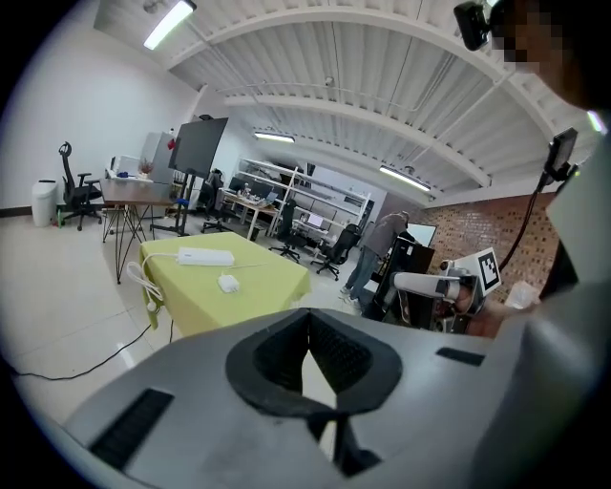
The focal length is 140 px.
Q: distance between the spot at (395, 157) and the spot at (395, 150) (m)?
0.255 m

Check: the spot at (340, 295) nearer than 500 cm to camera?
yes

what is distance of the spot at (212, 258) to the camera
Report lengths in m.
0.505 m

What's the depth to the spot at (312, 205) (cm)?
495.4 cm

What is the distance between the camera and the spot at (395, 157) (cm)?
257.9 cm

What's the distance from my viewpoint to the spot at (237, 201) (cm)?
289.4 cm

